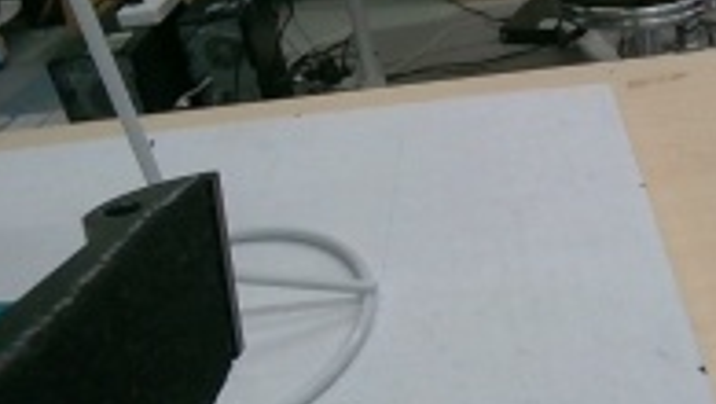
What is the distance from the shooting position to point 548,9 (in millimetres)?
2352

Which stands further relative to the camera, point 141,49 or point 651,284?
point 141,49

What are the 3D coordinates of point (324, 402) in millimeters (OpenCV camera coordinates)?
(-10, 71, 296)

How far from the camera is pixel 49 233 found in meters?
0.45

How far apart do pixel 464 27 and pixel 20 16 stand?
1722mm

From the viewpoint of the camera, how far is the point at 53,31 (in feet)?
10.57

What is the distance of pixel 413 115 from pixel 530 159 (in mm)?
97

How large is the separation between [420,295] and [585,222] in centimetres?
8.4

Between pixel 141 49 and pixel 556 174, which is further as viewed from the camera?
pixel 141 49

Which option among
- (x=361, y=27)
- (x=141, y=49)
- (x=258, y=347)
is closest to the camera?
(x=258, y=347)

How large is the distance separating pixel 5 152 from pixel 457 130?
293mm

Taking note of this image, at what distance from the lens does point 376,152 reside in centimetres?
45.5

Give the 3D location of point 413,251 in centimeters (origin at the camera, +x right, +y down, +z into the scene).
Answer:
(2.6, 2.2, 36.4)

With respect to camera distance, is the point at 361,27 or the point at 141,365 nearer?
the point at 141,365

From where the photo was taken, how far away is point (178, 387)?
8.9 centimetres

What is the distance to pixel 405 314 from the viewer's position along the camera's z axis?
1.076 feet

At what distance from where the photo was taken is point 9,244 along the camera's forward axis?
0.45m

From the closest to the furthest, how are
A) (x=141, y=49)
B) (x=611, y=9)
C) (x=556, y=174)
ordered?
(x=556, y=174), (x=611, y=9), (x=141, y=49)

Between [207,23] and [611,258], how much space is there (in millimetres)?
1625

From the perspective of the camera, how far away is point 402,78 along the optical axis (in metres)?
2.22

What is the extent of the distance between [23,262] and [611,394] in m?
0.30

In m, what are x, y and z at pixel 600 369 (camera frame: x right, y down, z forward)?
(0.086, 0.060, 0.276)

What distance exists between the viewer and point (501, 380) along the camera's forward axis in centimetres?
28.3
